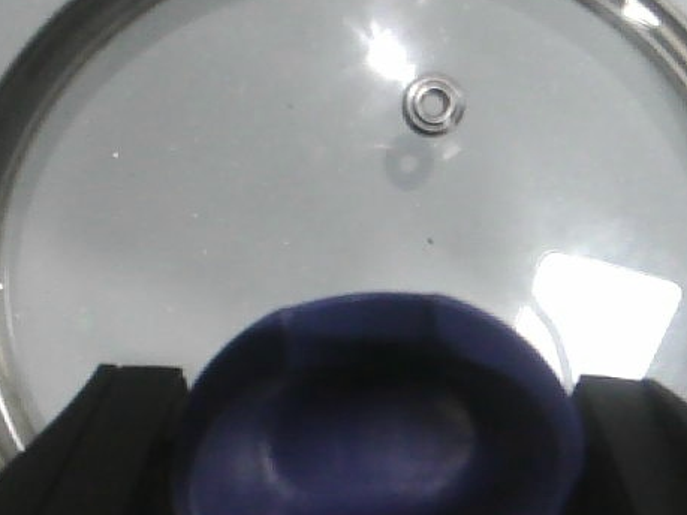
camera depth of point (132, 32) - 145 mm
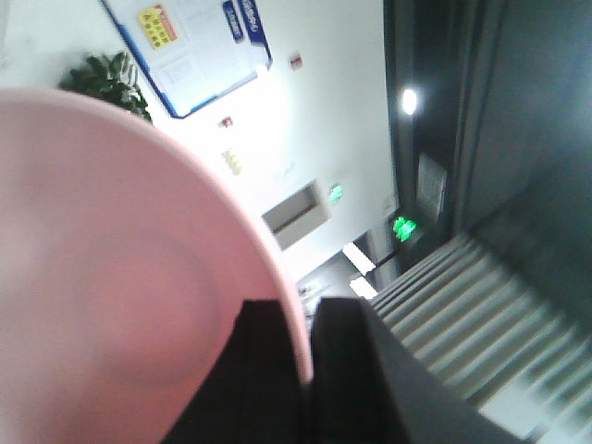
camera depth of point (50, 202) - 142 mm
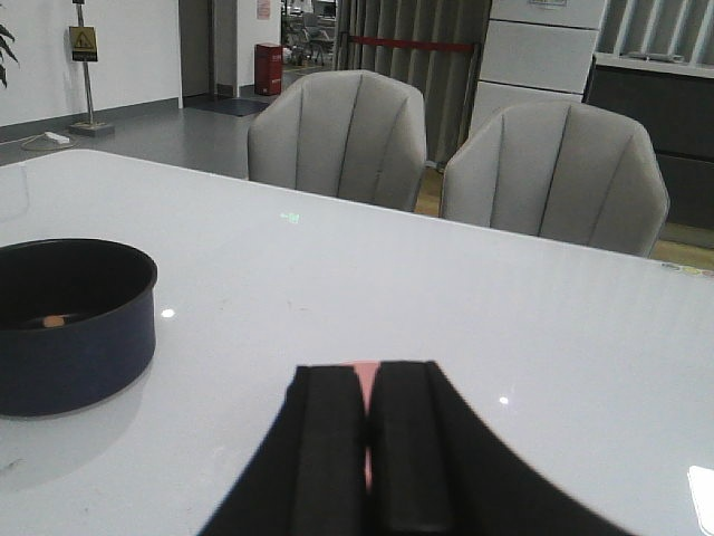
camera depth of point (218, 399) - 476 mm
